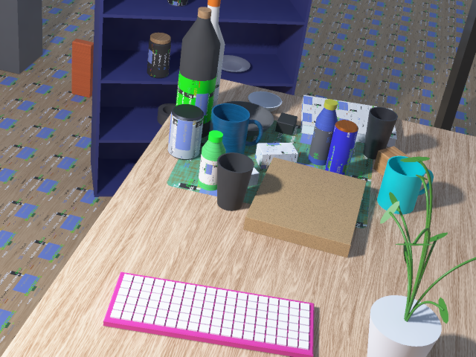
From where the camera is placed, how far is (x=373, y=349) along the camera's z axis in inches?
49.70

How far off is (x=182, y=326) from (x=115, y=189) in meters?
1.845

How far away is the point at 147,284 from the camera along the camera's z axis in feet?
4.529

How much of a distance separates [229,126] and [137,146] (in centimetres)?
158.0

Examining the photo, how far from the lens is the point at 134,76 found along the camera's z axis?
283.0 cm

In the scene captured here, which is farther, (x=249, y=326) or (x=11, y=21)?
(x=11, y=21)

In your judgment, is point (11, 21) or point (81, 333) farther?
point (11, 21)

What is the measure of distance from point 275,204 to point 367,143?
1.238ft

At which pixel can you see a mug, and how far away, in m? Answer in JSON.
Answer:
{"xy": [401, 184], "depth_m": 1.654}

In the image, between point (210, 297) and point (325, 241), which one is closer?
point (210, 297)

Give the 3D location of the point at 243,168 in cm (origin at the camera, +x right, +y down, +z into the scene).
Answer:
(1.2, -2.1, 162.8)

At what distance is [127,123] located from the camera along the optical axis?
3.041 meters

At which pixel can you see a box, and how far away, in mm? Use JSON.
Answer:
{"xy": [306, 207], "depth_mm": 1615}

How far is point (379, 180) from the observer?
180.4 cm

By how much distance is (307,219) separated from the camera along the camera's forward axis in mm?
1577

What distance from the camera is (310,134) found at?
1942 mm

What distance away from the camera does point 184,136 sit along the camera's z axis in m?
1.729

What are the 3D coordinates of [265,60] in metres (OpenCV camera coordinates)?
(0.109, -0.474, 3.092)

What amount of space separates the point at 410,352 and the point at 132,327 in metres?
0.458
